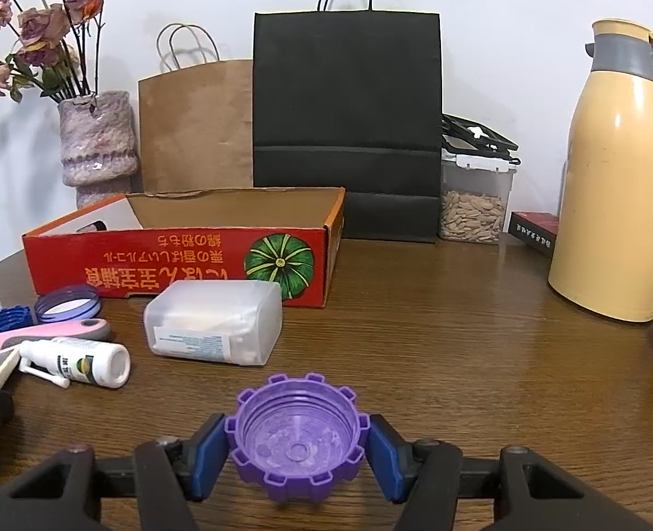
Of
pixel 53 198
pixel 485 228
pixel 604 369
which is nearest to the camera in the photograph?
pixel 604 369

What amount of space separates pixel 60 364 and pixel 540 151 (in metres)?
0.728

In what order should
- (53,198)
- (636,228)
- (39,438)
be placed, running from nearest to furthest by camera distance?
1. (39,438)
2. (636,228)
3. (53,198)

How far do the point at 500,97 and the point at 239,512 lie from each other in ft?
2.235

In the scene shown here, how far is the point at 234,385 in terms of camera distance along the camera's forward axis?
243mm

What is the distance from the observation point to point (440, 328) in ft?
1.061

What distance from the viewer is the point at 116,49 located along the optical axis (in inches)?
24.05

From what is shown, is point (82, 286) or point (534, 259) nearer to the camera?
point (82, 286)

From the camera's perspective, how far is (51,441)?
0.179 m

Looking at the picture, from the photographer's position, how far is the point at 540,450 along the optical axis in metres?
0.191

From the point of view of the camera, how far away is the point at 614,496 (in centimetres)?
15.1

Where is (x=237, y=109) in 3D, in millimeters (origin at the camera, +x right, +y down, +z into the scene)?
(-130, -240, 581)

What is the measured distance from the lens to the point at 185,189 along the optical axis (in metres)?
0.617

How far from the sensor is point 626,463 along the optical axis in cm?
17.1

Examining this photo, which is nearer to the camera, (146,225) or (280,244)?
(280,244)

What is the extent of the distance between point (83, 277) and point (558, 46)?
786 millimetres

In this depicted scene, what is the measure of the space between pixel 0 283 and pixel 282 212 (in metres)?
0.411

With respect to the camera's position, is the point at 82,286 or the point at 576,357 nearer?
the point at 576,357

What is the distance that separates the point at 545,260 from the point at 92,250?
563 mm

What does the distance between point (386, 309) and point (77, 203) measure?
1.826 feet

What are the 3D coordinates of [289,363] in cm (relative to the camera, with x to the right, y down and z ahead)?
(-2.5, 6.6, 27.1)

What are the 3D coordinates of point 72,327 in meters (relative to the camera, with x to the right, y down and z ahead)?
(-0.197, 0.043, 0.271)

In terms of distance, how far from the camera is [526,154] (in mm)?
628
